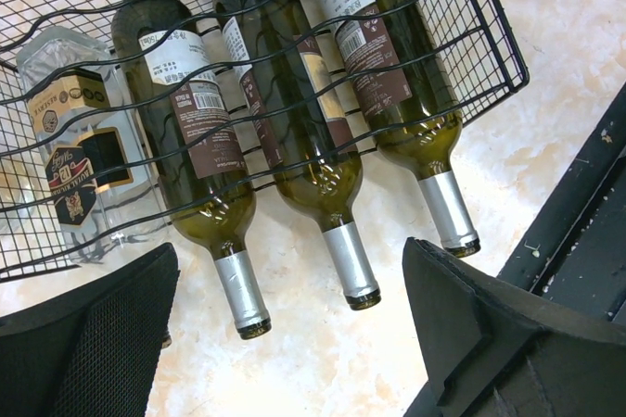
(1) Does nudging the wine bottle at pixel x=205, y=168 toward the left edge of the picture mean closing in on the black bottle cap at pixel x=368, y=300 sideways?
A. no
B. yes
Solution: A
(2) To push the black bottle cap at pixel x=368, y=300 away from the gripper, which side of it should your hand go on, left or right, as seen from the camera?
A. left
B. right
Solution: A
